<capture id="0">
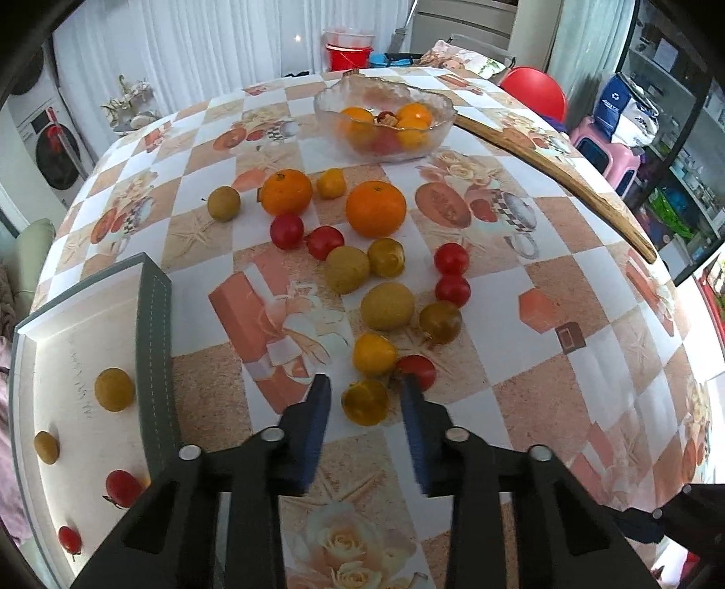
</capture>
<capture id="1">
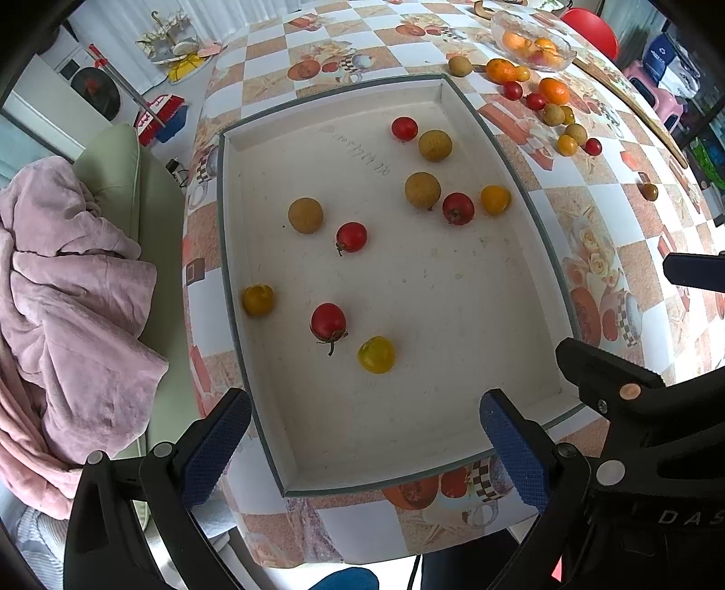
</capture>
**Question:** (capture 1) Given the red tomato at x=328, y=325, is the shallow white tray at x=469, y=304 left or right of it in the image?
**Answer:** Right.

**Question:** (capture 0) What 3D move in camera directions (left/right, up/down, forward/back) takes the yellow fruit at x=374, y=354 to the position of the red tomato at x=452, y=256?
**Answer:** Right: 4.6 centimeters, up: 5.2 centimeters, forward: 2.6 centimeters.

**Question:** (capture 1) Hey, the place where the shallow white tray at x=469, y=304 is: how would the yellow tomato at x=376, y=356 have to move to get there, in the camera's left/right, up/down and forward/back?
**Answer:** Right: 6.4 centimeters, up: 3.1 centimeters, forward: 1.6 centimeters.

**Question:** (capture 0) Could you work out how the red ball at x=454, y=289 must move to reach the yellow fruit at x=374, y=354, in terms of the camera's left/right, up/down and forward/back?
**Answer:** Left: 4.4 centimeters, down: 3.2 centimeters, back: 1.8 centimeters.

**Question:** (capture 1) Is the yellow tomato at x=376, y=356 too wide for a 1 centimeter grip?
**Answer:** Yes.

